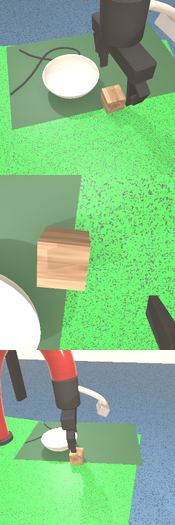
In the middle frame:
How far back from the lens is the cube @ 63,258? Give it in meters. about 0.162 meters
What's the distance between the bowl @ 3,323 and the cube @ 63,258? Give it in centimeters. about 13.6 centimeters
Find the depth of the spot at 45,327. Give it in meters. about 0.250 meters
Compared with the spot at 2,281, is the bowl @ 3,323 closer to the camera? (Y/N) N
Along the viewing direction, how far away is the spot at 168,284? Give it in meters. about 0.227 meters
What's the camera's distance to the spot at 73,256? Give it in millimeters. about 162 millimeters
